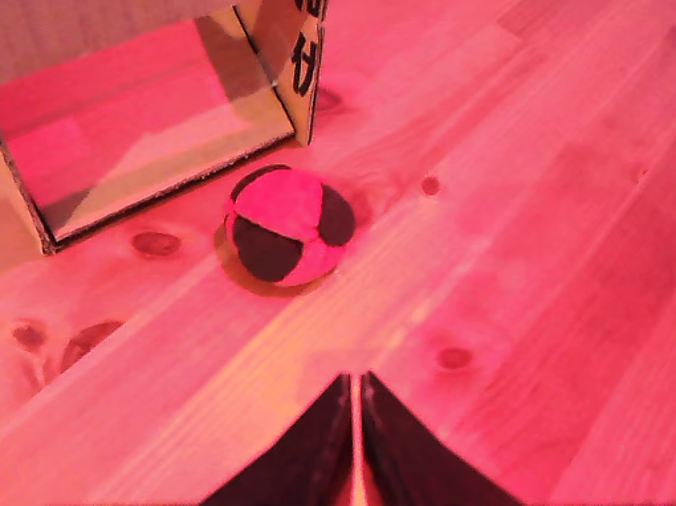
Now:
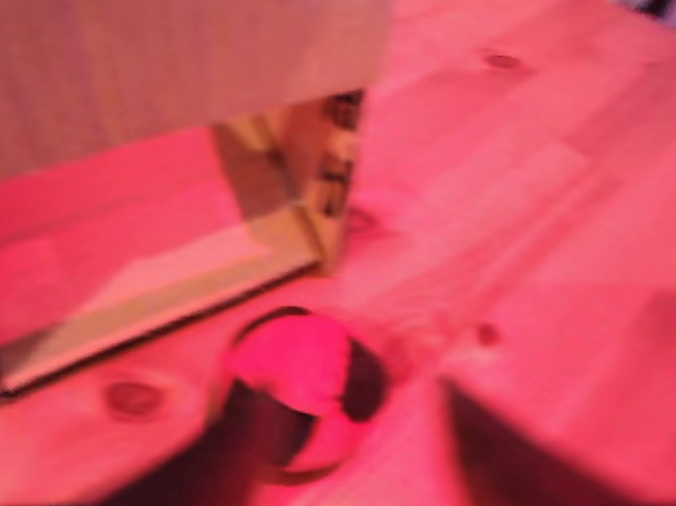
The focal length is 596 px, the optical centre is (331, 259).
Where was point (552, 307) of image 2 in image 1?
[482, 163]
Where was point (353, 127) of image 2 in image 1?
[317, 14]
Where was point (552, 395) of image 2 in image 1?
[479, 227]
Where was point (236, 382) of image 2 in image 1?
[238, 217]
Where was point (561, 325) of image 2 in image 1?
[488, 176]
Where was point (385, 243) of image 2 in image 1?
[347, 117]
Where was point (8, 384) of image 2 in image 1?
[56, 235]
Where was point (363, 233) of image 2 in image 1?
[329, 110]
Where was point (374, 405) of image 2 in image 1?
[344, 238]
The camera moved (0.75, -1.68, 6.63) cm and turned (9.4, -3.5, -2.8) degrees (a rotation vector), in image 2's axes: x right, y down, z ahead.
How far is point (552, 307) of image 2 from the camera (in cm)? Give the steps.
Match in image 1: (482, 163)
Lens distortion: small
Corrected for the turn = (482, 163) rotated by (-9.4, 3.5, 2.8) degrees = (522, 269)
Shift in y = 269 - 307 = -38 px
Pixels from centre = 269 - 259 = 10 px
Depth = (focal length * move down - pixels from centre * move ahead) / shift = (596 * (-1.68) - 10 * 6.63) / (-38) = (-1001.28 - 66.3) / (-38) = -1067.58 / (-38) = 28.1 cm
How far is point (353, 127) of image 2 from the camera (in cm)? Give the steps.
Match in image 1: (317, 14)
Lens distortion: small
Corrected for the turn = (317, 14) rotated by (-9.4, 3.5, 2.8) degrees = (362, 122)
Shift in x = 362 - 353 = 9 px, too small to triangulate
Estimated depth: about 22.4 cm
